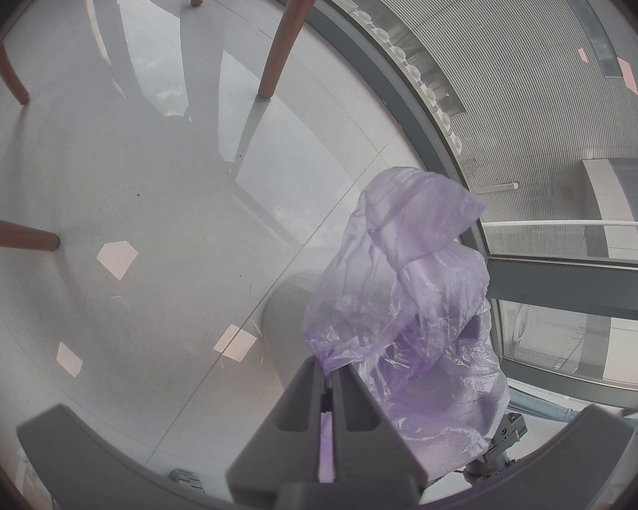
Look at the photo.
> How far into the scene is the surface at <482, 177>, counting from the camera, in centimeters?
46 centimeters
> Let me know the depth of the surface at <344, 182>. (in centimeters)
36 centimeters
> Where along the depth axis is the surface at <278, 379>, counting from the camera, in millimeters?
317 millimeters
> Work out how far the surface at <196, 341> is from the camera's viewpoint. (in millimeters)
253 millimeters
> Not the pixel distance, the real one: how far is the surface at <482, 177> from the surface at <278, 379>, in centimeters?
76 centimeters
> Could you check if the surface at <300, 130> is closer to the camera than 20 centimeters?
nope
